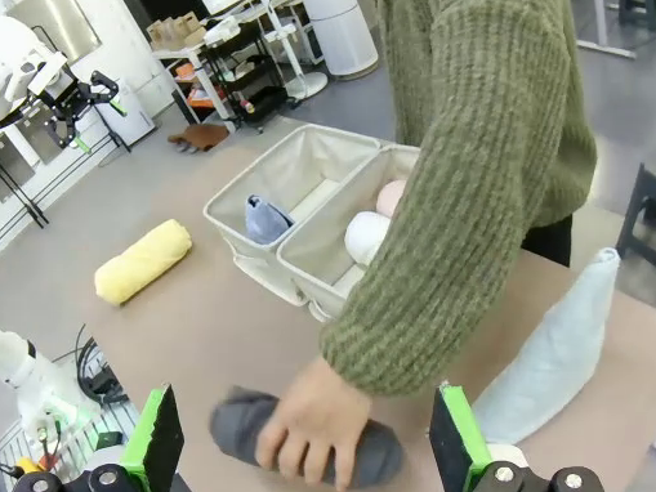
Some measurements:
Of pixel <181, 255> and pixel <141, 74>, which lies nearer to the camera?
Pixel <181, 255>
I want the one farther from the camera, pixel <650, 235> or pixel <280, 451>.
Pixel <650, 235>
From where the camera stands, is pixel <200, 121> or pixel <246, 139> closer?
Pixel <246, 139>
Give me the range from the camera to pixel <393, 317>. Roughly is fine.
About 37 centimeters
